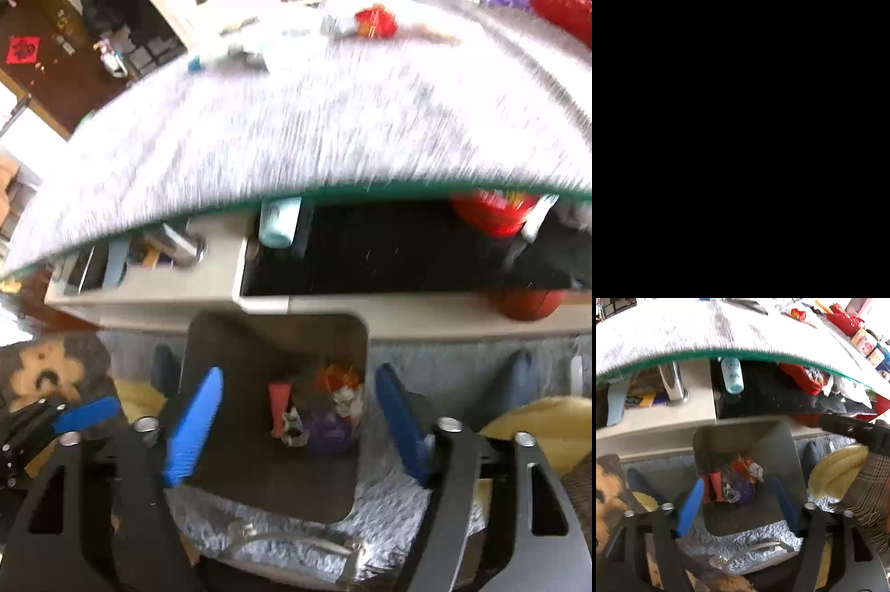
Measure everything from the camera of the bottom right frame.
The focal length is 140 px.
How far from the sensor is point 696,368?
0.970ft

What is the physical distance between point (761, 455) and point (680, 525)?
0.653 feet

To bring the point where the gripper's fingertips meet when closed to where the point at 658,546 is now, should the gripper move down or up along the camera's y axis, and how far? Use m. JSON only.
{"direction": "down", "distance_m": 0.017}

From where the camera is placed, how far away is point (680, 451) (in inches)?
15.87

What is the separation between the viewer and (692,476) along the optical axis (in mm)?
426

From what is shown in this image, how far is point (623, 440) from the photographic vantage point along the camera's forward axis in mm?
240

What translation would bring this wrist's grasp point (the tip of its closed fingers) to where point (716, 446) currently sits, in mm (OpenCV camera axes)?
(-43, -31, 109)

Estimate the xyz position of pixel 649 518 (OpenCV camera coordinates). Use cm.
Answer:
(-5.8, 4.7, 6.4)

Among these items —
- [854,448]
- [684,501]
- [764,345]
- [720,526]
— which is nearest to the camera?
[684,501]

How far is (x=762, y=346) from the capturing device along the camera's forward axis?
117 millimetres

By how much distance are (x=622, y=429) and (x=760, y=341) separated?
0.964ft

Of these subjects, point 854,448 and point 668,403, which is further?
point 854,448

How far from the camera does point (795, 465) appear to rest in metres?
0.258

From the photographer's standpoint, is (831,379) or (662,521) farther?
(831,379)

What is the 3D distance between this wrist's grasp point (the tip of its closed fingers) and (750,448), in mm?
125

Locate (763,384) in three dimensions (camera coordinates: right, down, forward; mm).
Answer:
(52, -152, 329)

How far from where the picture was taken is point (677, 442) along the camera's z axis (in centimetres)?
33.6

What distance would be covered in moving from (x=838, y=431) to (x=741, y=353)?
120 millimetres

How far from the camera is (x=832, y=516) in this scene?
6.8cm

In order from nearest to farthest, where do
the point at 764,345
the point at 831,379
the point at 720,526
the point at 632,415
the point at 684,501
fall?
the point at 684,501 < the point at 764,345 < the point at 720,526 < the point at 632,415 < the point at 831,379

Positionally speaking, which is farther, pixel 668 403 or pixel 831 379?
pixel 831 379

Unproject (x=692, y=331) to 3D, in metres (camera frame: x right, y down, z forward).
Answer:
(-0.056, -0.127, 0.109)

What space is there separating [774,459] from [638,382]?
0.349 metres

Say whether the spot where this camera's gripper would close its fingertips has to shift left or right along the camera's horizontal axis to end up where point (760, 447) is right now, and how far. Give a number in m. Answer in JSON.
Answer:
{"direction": "right", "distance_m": 0.036}

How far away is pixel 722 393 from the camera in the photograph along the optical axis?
29.3 centimetres

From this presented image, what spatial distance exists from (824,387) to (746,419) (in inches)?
10.28

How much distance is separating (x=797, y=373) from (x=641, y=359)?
377mm
